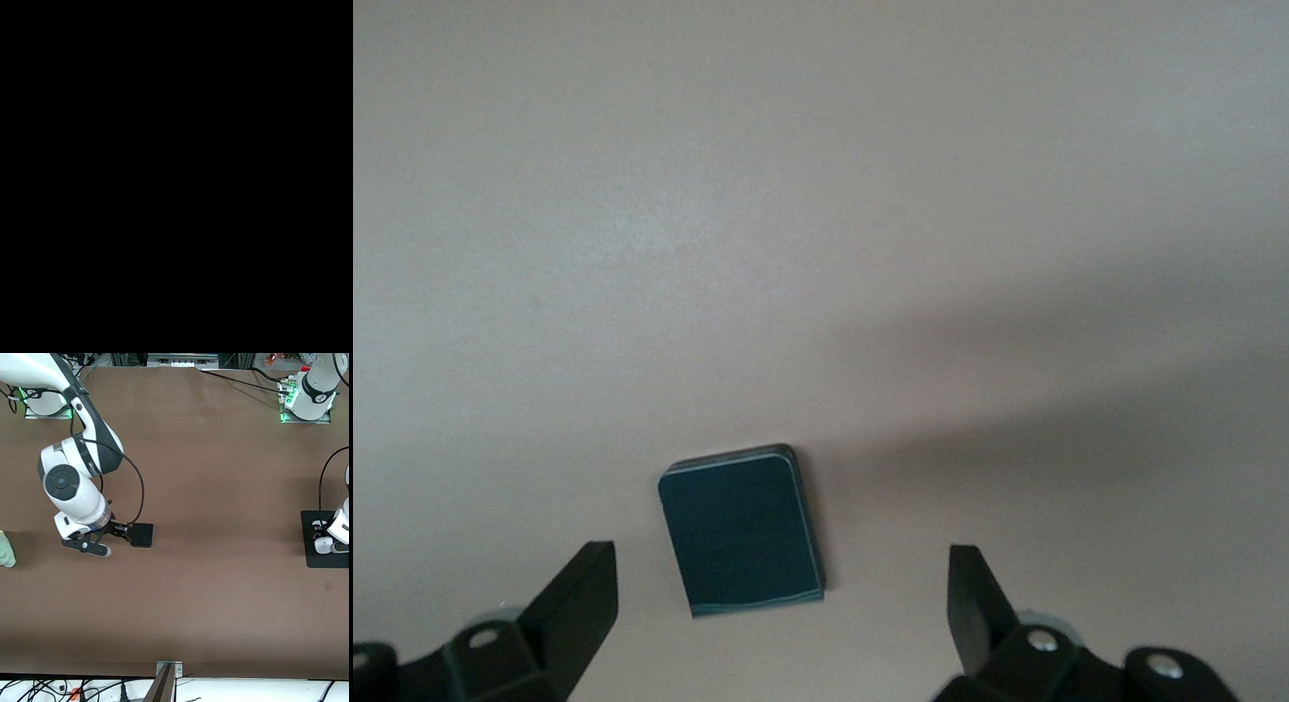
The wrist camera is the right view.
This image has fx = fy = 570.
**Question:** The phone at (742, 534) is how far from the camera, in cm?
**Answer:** I'd say 29.0 cm.

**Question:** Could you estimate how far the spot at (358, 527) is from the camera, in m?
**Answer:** It's about 0.323 m away.

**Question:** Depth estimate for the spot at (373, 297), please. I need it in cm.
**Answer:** That's 30.1 cm.

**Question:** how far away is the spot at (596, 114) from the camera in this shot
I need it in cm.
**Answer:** Somewhere near 27.7 cm.

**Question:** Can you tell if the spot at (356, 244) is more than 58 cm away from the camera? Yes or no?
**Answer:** No.

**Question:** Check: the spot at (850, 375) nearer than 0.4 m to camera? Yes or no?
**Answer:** Yes.

